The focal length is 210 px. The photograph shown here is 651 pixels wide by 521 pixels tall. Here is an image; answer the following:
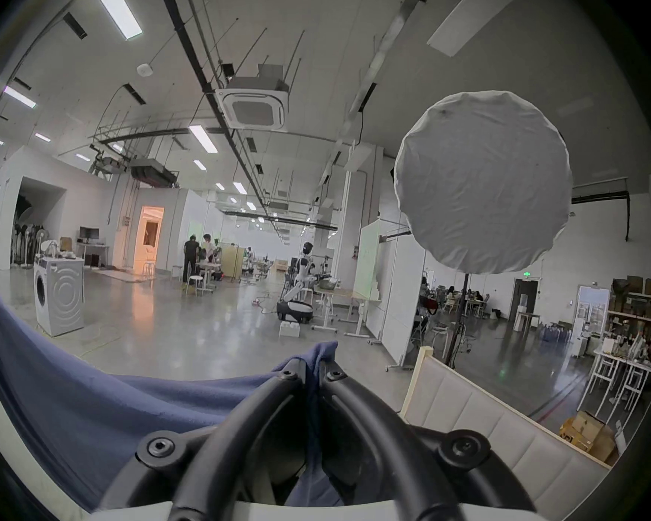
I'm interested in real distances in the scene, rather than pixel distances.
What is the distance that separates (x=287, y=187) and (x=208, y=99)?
553.8 centimetres

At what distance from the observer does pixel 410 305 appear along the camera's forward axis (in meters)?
2.476

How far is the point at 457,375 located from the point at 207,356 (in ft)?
7.783

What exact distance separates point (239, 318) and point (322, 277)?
5.861ft

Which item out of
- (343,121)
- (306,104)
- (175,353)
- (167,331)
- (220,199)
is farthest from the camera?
(220,199)

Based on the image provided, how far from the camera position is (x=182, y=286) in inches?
191.61

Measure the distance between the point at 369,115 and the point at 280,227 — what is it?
4.742 metres

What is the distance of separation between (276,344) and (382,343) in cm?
163.9

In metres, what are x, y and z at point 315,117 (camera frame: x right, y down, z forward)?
(-0.218, -3.792, 4.804)

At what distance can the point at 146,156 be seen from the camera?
4770mm

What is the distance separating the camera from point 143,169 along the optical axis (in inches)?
172.24

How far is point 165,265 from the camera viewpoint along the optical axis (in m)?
5.553

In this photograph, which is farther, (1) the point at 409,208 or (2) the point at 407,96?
(2) the point at 407,96

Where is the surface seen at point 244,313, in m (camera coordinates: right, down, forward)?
(-1.612, 1.057, 3.908)

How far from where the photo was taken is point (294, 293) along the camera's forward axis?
156.11 inches

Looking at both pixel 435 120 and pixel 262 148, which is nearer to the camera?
pixel 435 120

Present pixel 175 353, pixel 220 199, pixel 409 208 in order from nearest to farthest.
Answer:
pixel 409 208, pixel 175 353, pixel 220 199

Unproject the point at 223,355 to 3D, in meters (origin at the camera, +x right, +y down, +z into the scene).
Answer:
(-1.181, 1.101, 2.101)

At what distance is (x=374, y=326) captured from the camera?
364.0 centimetres

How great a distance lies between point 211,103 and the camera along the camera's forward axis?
257.4 centimetres

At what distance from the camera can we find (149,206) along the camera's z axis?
214.48 inches

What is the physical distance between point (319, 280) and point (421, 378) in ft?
10.953
